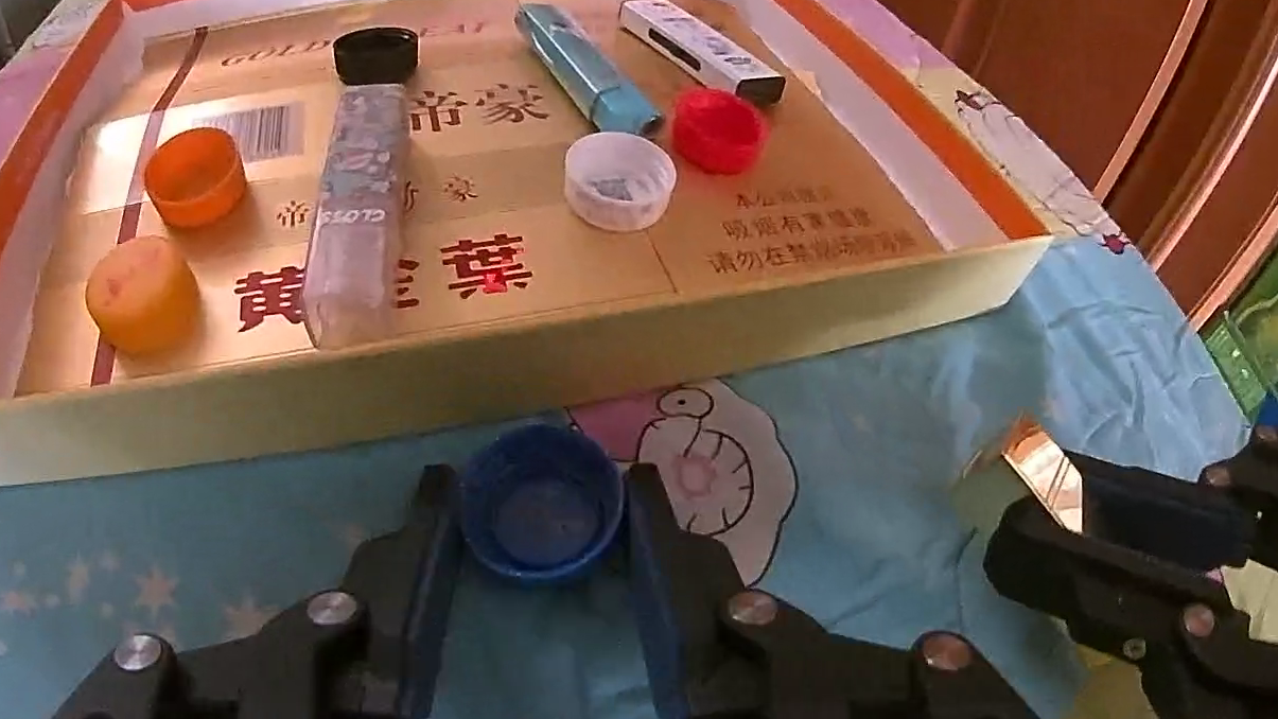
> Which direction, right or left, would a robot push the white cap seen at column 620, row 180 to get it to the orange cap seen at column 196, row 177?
left
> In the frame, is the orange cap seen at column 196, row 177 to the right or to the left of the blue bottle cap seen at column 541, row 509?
left
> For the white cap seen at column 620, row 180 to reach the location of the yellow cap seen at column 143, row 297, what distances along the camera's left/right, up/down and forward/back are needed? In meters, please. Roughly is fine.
left: 0.12 m / down: 0.03 m / back: 0.04 m
